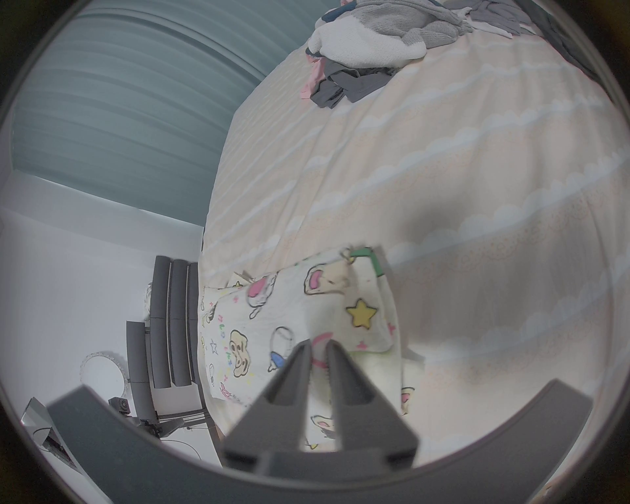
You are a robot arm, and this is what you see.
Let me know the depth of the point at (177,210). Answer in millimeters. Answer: 1471mm.
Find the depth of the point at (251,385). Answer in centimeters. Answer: 11.9cm.
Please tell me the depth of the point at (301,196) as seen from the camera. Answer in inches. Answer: 8.3in.
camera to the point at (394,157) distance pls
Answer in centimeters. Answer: 13.9cm.
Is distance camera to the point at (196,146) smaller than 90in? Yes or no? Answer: Yes.
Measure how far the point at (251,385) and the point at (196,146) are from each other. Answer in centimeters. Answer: 156.3cm.
